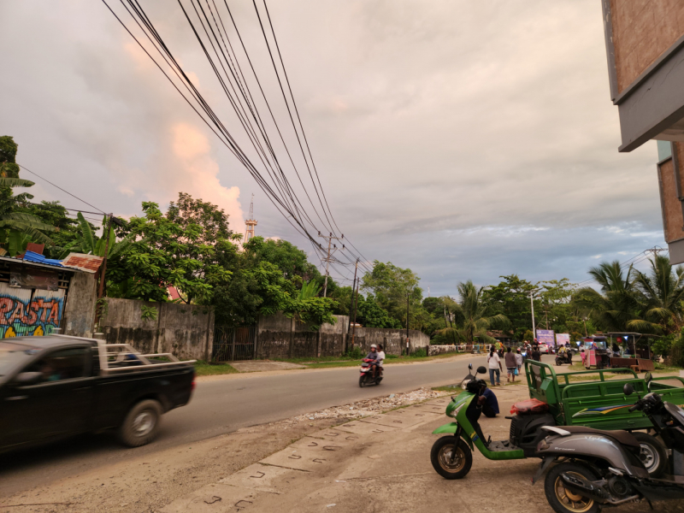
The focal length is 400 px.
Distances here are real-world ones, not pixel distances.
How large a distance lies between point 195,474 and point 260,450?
130 cm

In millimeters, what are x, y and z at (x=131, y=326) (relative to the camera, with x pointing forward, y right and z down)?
(17078, -8969, 2966)

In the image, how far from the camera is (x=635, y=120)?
19.8ft

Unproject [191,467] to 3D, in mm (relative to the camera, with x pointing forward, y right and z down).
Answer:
(5242, -1960, 2753)

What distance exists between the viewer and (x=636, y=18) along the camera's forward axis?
625cm

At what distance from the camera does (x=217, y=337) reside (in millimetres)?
20734

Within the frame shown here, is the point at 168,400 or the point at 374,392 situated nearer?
the point at 168,400

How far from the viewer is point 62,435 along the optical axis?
5055 mm

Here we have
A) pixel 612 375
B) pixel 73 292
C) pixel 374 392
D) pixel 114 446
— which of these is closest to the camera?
pixel 114 446

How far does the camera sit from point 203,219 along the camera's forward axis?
26.9m

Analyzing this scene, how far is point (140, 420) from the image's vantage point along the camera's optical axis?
6020mm

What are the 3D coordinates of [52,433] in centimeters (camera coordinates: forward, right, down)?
(493, -356, 217)

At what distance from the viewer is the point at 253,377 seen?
16.0m

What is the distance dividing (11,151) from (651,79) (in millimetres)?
35411

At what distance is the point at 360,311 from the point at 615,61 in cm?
3347

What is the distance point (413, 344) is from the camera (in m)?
42.2

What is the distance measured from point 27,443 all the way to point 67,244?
16105 mm

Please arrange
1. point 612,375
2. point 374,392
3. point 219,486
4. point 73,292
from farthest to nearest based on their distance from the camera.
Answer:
point 612,375 → point 73,292 → point 374,392 → point 219,486

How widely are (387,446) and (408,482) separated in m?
1.64

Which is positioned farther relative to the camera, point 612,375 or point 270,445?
point 612,375

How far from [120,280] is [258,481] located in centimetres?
1529

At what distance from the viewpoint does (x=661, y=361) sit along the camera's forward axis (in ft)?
78.9
